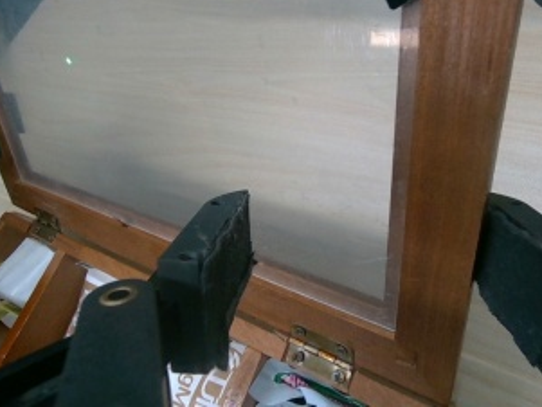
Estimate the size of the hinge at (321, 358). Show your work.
Actual size: about 2.4 cm
Edges: (289, 345), (352, 371)
Size in pixels = sqrt((352 - 289)^2 + (371 - 345)^2) = 68 px
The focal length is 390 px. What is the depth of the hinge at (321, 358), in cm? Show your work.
Depth = focal length * actual size / size in pixels = 390 * 2.4 / 68 = 13.8 cm
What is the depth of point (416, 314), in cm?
9.4
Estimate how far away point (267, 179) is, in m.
0.235
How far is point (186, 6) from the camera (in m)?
0.344
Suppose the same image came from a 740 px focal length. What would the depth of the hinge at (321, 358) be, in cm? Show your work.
Depth = focal length * actual size / size in pixels = 740 * 2.4 / 68 = 26.1 cm
